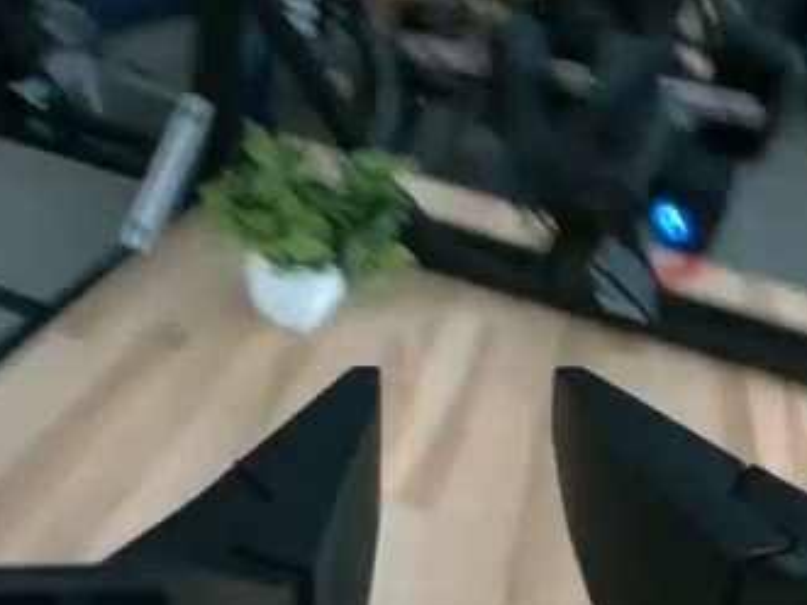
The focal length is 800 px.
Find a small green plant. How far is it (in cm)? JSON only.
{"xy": [313, 208], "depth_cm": 56.1}
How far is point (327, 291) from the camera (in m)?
0.619
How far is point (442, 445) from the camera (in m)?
0.564
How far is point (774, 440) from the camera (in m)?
0.628
